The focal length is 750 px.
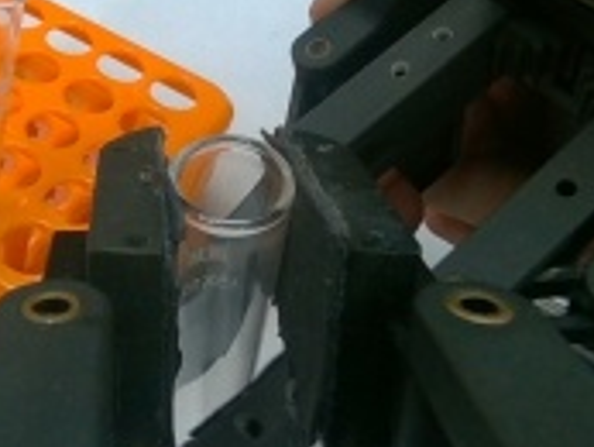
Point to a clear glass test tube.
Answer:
(224, 269)

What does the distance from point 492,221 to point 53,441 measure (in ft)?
0.279

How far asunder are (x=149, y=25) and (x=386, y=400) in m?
0.317

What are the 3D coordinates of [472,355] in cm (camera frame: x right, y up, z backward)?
(1.5, -1.1, -7.0)

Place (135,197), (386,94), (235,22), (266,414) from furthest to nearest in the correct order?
(235,22)
(386,94)
(266,414)
(135,197)

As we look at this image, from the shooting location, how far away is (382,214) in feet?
0.292

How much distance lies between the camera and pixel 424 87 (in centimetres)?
14.1

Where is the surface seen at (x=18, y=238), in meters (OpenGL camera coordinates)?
(-0.078, -0.005, -0.202)

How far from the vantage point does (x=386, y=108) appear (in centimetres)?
14.0

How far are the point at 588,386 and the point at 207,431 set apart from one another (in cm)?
5.5

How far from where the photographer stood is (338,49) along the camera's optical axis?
14.4cm

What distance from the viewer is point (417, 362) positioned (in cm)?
7.5

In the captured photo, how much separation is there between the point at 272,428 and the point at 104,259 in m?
0.045

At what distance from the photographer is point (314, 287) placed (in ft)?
0.289

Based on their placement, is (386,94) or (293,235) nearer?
(293,235)

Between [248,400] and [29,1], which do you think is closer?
[248,400]

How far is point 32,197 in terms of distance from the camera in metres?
0.210

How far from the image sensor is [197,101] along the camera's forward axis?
0.262 meters
